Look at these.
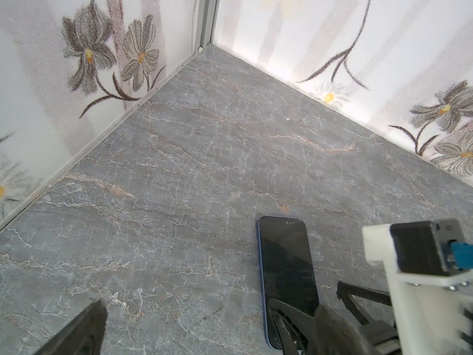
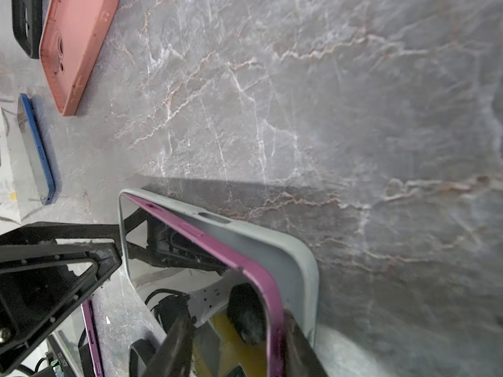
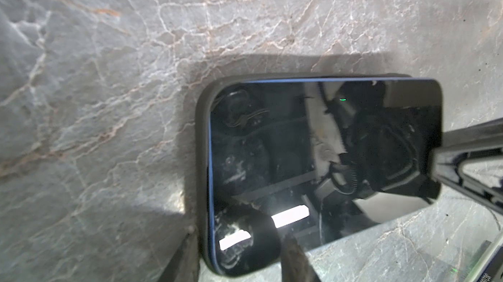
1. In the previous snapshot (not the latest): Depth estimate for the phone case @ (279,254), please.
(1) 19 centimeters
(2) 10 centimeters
2
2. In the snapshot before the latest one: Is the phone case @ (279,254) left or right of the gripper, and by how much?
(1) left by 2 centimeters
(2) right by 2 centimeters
2
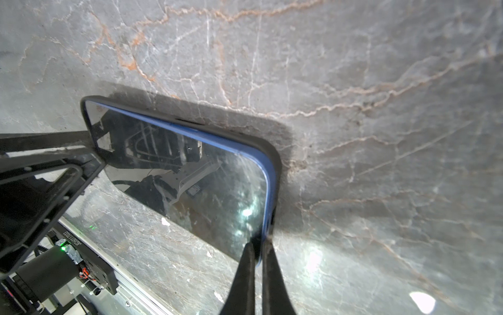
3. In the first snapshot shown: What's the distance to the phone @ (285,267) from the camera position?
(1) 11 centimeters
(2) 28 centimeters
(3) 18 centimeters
2
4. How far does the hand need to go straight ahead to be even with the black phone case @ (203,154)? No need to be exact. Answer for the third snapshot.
1 centimeter.
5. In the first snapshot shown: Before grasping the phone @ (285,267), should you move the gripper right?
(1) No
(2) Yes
2
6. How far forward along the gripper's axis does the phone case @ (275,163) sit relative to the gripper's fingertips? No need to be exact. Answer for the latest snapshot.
1 centimeter.
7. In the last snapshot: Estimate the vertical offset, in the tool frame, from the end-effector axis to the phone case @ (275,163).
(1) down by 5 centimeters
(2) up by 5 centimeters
2
